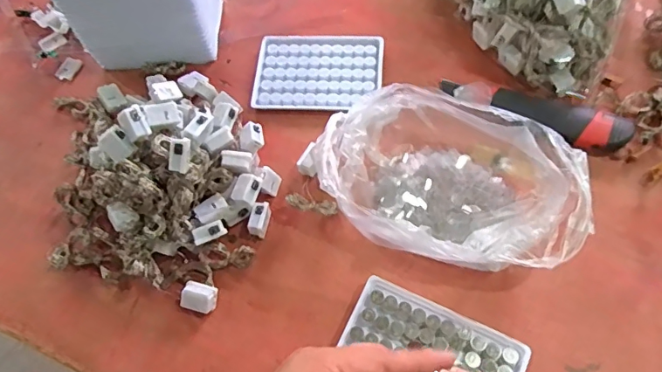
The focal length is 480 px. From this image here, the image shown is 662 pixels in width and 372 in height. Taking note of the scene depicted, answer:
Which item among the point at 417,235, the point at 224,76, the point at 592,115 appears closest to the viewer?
the point at 417,235

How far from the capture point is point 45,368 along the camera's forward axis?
0.901 metres

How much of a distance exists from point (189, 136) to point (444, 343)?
0.255 metres

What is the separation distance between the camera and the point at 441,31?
0.519 m

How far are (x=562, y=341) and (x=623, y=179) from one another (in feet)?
0.530

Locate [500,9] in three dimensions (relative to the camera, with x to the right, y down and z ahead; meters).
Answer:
(0.162, -0.169, 0.463)

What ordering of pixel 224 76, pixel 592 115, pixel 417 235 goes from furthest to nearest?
pixel 224 76
pixel 592 115
pixel 417 235

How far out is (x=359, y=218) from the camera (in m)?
0.390

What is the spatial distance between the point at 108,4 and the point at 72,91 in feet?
0.381

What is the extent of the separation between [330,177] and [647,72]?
34.4 centimetres

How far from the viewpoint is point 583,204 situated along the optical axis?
0.359m

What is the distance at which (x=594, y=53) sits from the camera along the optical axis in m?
0.446

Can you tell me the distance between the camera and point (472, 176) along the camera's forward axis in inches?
17.20

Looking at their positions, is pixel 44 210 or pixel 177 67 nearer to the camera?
pixel 44 210

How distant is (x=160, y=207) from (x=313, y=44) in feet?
0.781

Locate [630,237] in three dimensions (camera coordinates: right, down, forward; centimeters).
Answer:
(25.4, 4.4, 41.1)

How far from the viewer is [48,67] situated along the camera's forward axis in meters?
0.531

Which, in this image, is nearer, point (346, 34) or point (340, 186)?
point (340, 186)

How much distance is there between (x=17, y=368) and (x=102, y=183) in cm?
74.5

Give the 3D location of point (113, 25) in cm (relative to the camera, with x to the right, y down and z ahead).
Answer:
(-21.9, -16.1, 48.7)

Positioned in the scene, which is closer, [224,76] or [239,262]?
[239,262]

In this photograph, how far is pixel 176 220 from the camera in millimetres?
396

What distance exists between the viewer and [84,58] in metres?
0.543
